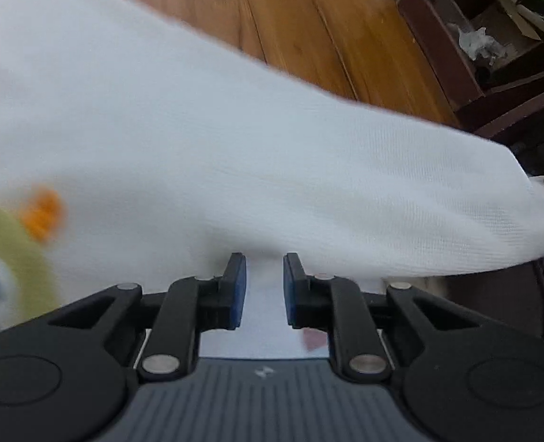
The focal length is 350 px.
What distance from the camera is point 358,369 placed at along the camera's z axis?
0.224 ft

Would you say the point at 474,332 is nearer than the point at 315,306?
Yes

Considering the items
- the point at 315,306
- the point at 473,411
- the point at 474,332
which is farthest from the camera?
the point at 315,306

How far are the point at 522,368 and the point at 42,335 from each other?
11.0 cm

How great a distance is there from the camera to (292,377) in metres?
0.07

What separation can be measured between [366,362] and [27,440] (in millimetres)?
69

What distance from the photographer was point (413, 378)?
6.4 cm

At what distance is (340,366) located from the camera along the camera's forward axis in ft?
0.23

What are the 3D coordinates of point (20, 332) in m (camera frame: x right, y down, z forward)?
(-0.060, 0.028, 0.067)

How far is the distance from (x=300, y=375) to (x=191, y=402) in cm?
2.3

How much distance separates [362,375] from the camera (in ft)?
0.22

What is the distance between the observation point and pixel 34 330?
0.07 m

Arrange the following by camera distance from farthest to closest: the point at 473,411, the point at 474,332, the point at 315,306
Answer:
the point at 315,306, the point at 474,332, the point at 473,411

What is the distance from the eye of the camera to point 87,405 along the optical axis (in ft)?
0.18

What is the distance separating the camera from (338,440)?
51 mm

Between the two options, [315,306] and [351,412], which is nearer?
[351,412]

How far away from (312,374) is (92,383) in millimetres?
45

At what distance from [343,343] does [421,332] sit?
0.069 feet

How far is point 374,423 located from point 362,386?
1.0 centimetres

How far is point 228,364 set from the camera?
70 mm

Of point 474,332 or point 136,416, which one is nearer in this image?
point 136,416

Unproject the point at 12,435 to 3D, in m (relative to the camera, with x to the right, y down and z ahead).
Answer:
(-0.045, 0.039, 0.040)

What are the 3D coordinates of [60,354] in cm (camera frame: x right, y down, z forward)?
(-4.7, 3.1, 6.5)
